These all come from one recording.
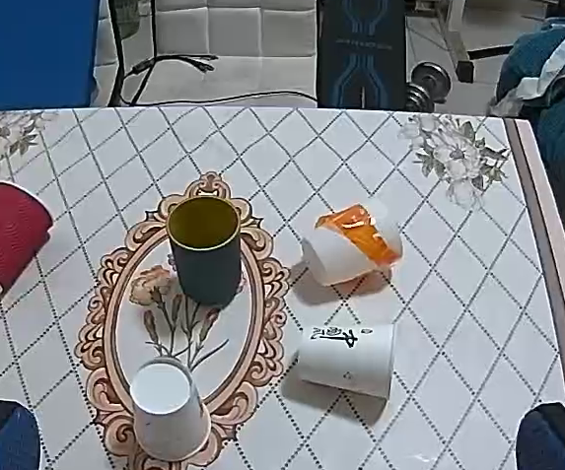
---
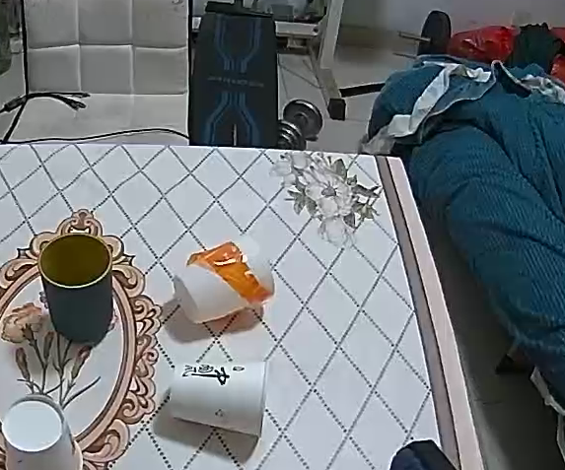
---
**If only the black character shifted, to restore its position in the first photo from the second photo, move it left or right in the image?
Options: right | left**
right

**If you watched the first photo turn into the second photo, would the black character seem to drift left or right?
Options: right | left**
left

